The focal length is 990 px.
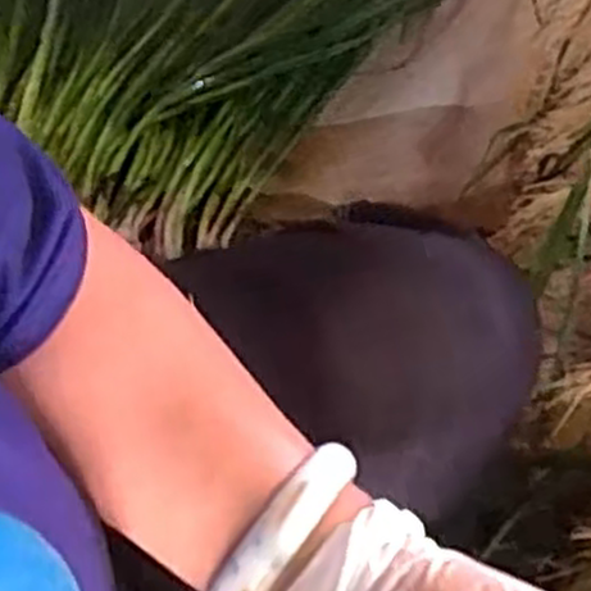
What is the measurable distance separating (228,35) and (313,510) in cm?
68.7

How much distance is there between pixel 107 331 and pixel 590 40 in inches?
17.76

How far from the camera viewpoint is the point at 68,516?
32.7 centimetres

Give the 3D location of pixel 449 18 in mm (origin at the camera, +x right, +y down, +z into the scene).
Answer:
(153, -276, 956)

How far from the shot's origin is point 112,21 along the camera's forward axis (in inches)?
35.09

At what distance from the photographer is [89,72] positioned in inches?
34.51

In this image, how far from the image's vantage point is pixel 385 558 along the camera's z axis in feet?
1.082

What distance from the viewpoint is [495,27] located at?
36.34 inches

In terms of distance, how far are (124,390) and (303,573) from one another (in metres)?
0.091

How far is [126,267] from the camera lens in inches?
15.26

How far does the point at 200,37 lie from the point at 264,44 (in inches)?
2.47

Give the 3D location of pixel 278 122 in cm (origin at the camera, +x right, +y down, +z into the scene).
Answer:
(-1.6, -16.7, 93.9)

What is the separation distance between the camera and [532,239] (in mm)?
644

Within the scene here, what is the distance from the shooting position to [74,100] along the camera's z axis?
867mm

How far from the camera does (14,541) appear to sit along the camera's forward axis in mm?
296

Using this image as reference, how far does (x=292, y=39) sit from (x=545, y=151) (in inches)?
13.17

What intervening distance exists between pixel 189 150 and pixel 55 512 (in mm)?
624

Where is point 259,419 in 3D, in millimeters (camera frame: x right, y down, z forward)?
(-13, 44, 365)
